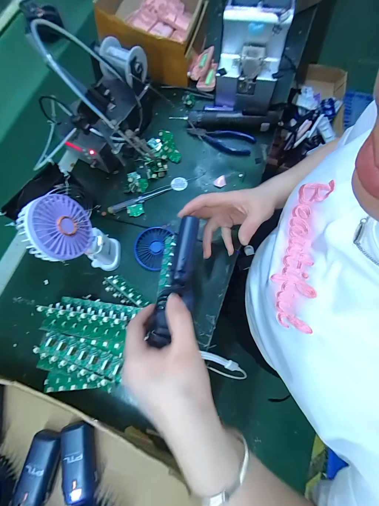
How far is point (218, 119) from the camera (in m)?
0.479
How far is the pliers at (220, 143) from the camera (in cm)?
50.3
